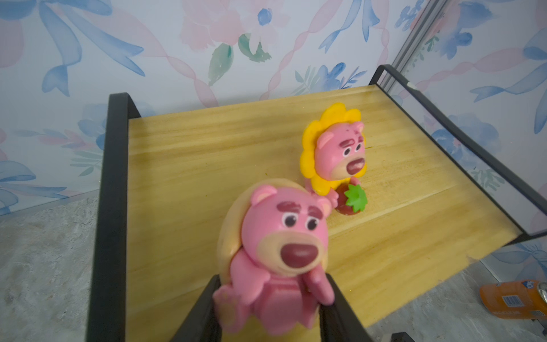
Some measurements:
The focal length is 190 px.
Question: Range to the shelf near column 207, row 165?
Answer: ~15.7 cm

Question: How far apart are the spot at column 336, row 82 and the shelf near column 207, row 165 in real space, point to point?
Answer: ~57.6 cm

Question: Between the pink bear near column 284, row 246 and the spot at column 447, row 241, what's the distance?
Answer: ~15.2 cm

